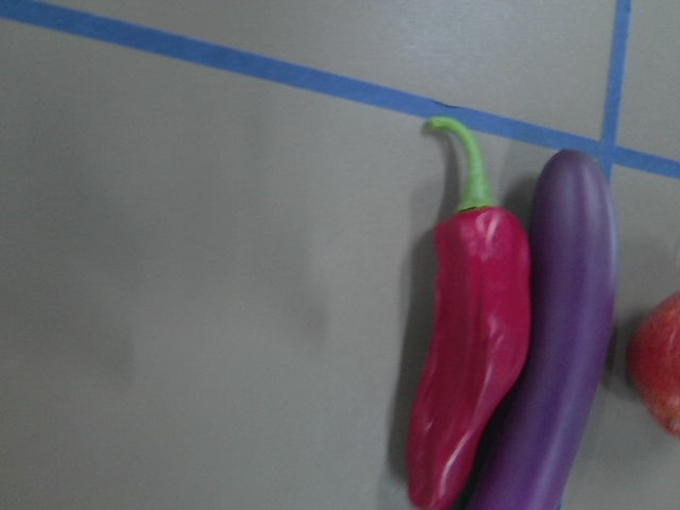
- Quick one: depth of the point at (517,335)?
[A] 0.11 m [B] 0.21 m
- [B] 0.21 m
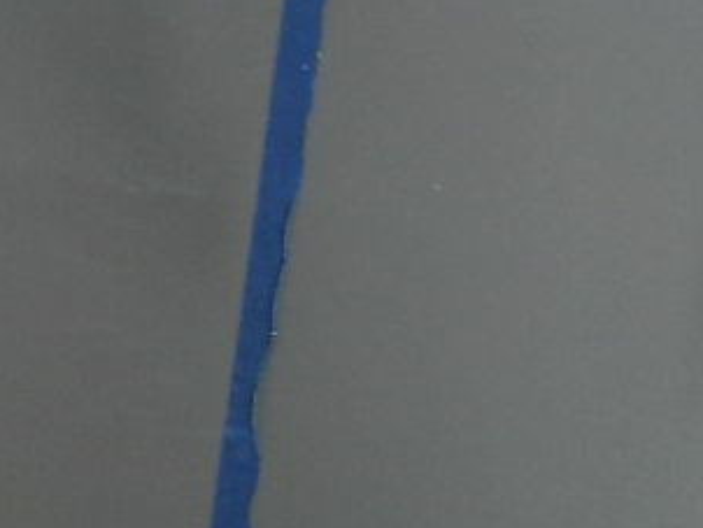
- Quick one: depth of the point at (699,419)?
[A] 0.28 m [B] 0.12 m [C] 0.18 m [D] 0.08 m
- [A] 0.28 m
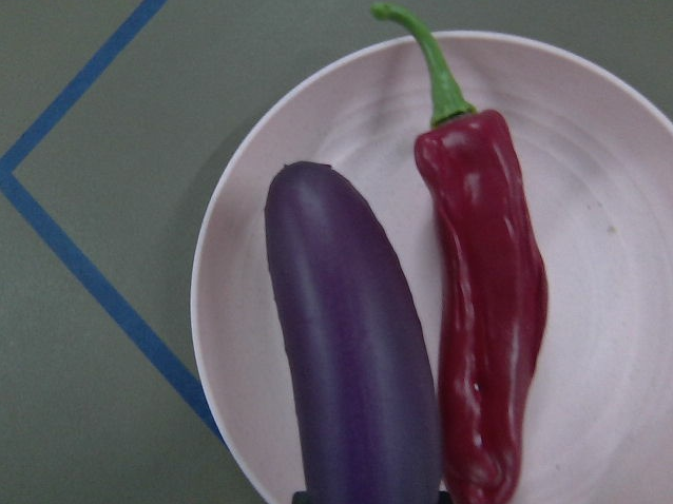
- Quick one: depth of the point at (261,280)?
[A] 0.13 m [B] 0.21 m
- [B] 0.21 m
